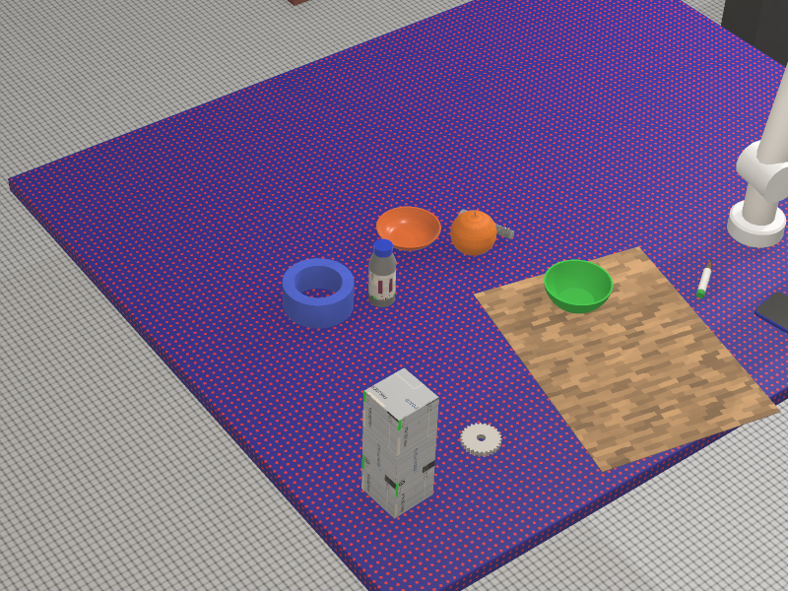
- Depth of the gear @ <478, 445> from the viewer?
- roughly 2.40 m
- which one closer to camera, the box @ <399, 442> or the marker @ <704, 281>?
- the box
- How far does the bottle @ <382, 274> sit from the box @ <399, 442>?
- roughly 0.44 m
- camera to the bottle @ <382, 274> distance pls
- roughly 2.58 m
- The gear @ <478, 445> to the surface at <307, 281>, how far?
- roughly 0.43 m
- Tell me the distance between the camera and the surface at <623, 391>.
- roughly 2.50 m
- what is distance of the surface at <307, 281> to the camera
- roughly 2.64 m
